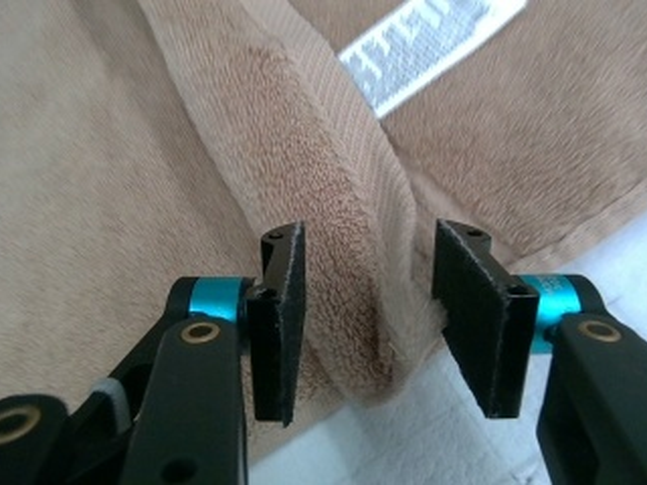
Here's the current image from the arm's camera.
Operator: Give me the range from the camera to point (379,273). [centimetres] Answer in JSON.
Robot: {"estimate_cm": 10.0}
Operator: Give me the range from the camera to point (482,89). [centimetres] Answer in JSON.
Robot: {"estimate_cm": 14.4}
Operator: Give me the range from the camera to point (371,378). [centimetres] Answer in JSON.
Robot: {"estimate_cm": 9.5}
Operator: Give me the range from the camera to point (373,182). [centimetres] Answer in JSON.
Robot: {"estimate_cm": 11.1}
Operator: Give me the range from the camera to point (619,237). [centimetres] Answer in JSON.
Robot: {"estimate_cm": 11.8}
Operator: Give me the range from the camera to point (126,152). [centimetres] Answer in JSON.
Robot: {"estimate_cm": 16.8}
